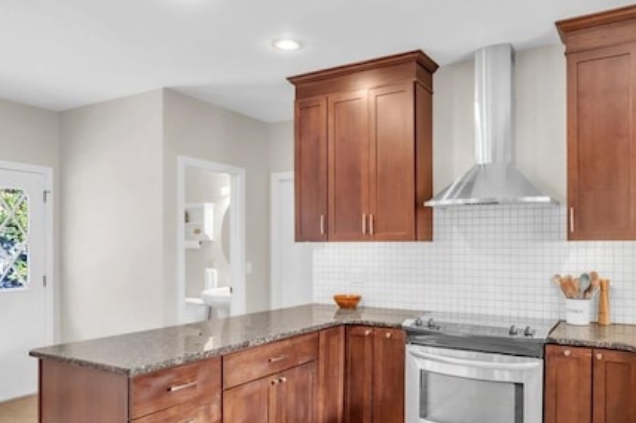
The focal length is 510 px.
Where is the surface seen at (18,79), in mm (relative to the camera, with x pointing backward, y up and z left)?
(-4147, 992, 2263)

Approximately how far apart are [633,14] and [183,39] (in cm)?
257

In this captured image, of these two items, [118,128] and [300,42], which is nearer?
[300,42]

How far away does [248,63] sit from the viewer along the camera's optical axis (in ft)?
12.1

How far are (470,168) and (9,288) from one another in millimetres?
4049

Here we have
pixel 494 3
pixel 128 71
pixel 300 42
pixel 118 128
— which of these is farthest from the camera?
pixel 118 128

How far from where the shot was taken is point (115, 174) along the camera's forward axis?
4.57 metres

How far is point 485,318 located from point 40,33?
321 centimetres

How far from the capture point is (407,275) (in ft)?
12.1

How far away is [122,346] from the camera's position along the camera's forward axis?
7.74ft

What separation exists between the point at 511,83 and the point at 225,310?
148 inches

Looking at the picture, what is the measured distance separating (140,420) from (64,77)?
3.00m

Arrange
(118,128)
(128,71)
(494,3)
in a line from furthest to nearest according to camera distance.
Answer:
1. (118,128)
2. (128,71)
3. (494,3)

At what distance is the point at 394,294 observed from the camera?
373cm

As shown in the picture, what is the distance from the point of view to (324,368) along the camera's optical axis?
3.08m

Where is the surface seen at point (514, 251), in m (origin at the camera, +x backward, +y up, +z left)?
(-3.26, -0.26, -1.29)

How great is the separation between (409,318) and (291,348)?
2.77 feet

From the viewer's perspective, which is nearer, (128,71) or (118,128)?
(128,71)

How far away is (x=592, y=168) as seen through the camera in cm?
281

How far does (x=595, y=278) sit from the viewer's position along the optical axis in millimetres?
2933

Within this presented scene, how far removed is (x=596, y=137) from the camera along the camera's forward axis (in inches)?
111

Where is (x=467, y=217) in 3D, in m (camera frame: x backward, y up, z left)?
(-3.46, -0.04, -1.03)

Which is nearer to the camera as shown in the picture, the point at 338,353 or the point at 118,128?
the point at 338,353
